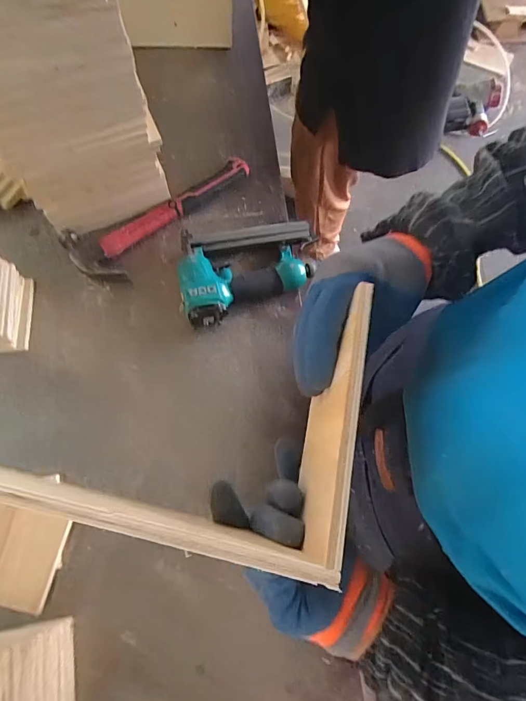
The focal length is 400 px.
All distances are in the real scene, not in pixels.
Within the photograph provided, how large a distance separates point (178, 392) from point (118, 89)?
0.39 metres

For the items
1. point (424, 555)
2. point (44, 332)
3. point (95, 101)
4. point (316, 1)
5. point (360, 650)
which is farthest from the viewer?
point (316, 1)

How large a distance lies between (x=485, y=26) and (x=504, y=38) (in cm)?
14.6

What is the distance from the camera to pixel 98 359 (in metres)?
0.59

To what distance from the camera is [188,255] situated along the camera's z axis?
601 mm

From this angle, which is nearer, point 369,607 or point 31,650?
point 369,607

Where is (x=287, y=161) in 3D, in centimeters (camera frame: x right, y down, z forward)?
(9.6, -75.3, 158.1)

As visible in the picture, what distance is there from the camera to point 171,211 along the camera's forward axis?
65.1 centimetres

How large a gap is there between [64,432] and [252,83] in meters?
0.79

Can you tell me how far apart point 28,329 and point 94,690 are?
0.48 meters

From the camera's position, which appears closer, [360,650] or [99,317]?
[360,650]

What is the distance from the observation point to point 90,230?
65.1cm

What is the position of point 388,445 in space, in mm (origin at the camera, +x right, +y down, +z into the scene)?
(125, 95, 397)

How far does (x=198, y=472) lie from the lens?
0.55 m

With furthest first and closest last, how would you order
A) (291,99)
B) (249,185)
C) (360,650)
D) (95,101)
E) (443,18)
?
1. (291,99)
2. (443,18)
3. (249,185)
4. (95,101)
5. (360,650)

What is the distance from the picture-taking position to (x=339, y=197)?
1.08 metres

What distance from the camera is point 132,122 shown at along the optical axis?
0.51m

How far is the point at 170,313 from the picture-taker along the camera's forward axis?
2.041 ft

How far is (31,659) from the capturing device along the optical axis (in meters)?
0.40

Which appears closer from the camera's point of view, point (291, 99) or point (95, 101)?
point (95, 101)

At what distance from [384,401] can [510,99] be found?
210.3 cm

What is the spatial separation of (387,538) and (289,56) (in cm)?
210.1

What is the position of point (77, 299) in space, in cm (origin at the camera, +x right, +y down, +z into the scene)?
(-29.5, -8.1, 63.2)
